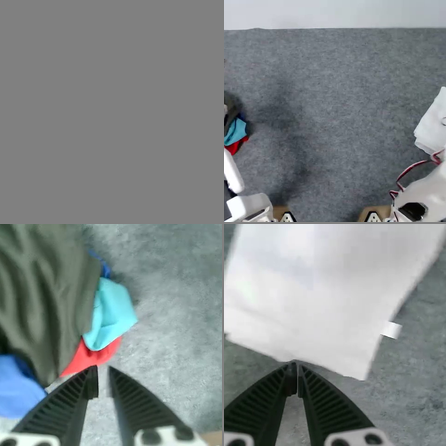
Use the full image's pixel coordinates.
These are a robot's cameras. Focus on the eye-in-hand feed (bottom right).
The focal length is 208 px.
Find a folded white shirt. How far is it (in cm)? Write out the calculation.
Position in the image: (315, 294)
Edges: (226, 260), (403, 301)
Size in the image = √((403 - 226)² + (301 - 260)²) = 182 px
Actual size ≈ 17.1 cm
Distance = focal length × actual size / size in the image = 208 × 17.1 / 182 = 19.5 cm
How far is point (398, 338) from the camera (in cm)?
22.2
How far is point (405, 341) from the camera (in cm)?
22.3
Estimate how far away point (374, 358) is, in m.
0.23
